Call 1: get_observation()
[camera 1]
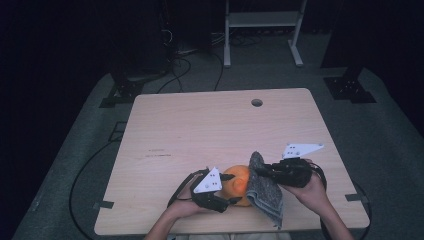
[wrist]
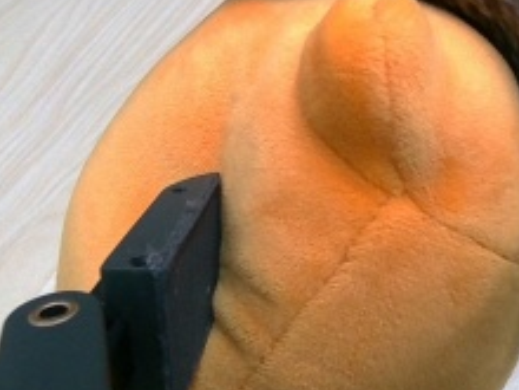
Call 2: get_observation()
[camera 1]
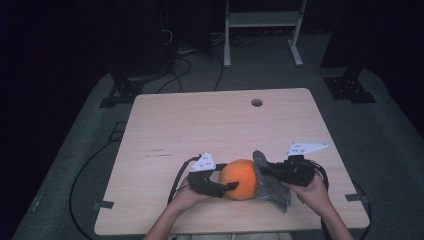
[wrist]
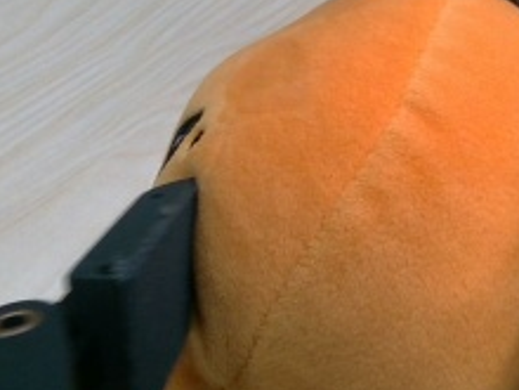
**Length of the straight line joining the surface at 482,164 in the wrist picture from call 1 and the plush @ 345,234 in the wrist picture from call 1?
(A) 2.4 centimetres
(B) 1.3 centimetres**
A

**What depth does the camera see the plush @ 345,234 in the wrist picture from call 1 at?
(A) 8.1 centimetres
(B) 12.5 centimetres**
A

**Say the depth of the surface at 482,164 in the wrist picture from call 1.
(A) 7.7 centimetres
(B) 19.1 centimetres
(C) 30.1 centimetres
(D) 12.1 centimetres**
A

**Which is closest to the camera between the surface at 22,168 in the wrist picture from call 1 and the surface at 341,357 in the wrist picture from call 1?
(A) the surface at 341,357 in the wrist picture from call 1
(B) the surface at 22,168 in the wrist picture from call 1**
A

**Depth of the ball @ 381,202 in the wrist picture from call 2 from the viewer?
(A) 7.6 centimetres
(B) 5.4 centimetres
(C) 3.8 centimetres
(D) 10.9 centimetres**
A

